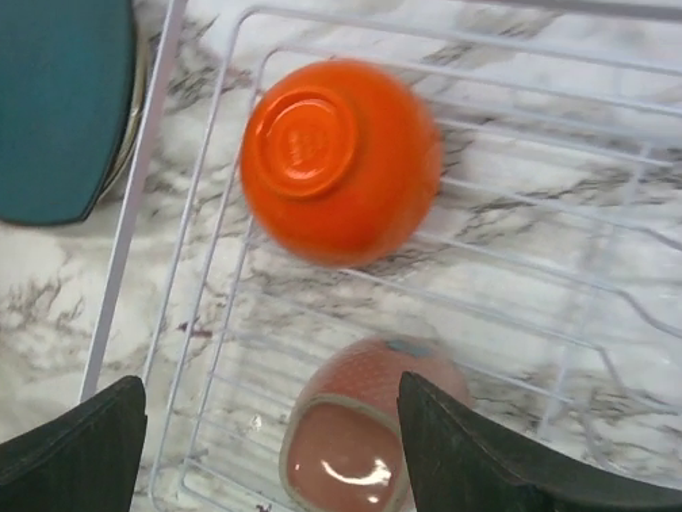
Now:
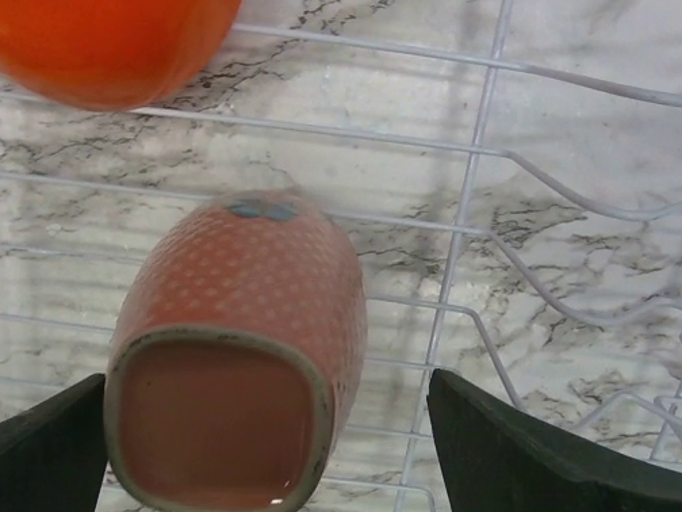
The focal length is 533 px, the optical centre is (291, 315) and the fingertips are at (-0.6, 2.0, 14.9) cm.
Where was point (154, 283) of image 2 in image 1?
[329, 374]
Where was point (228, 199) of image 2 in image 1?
[386, 336]
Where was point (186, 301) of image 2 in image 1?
[345, 386]
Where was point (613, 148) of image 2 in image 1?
out of view
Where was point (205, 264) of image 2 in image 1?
[360, 369]
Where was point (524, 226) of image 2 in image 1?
[618, 408]
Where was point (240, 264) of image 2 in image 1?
[381, 374]
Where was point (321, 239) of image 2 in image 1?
[442, 375]
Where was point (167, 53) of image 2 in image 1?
[370, 243]
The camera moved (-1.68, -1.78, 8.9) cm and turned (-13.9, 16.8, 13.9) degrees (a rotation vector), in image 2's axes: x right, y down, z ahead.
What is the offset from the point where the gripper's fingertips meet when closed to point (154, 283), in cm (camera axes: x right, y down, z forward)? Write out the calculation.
Same point in image 1: (329, 374)
Lens distortion: small
Without the rotation = (329, 374) rotated by (13.9, -16.8, -13.9) degrees = (169, 253)
Parallax in y = 253 - 283 = -30 px
Pixels from centre = 253 - 315 = -62 px
Depth = (focal length · move down - pixels from centre · move ahead) / parallax = (533 · (-1.78) - (-62) · 8.9) / (-30) = (-948.74 - (-551.8)) / (-30) = -396.94 / (-30) = 13.2 cm
Right of the camera = (x - centre x) · depth / focal length = (154 - 291) · 13.2 / 533 = -3.4 cm
Down from the camera = (y - centre y) · depth / focal length = (283 - 315) · 13.2 / 533 = -0.8 cm
From the fingertips = (right, down, depth) - fingertips = (-3.4, -0.8, 13.2) - (-0.6, 2.0, 14.9) = (-2.8, -2.8, -1.7) cm
Between the fingers? no
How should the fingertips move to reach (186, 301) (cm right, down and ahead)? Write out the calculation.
Same point in image 1: (345, 386)
Lens distortion: small
Without the rotation = (345, 386) rotated by (13.9, -16.8, -13.9) degrees = (188, 261)
Parallax in y = 261 - 301 = -40 px
Pixels from centre = 261 - 315 = -54 px
Depth = (focal length · move down - pixels from centre · move ahead) / parallax = (533 · (-1.78) - (-54) · 8.9) / (-40) = (-948.74 - (-480.6)) / (-40) = -468.14 / (-40) = 11.7 cm
Right of the camera = (x - centre x) · depth / focal length = (186 - 291) · 11.7 / 533 = -2.3 cm
Down from the camera = (y - centre y) · depth / focal length = (301 - 315) · 11.7 / 533 = -0.3 cm
From the fingertips = (right, down, depth) - fingertips = (-2.3, -0.3, 11.7) - (-0.6, 2.0, 14.9) = (-1.7, -2.3, -3.2) cm
Between the fingers? no
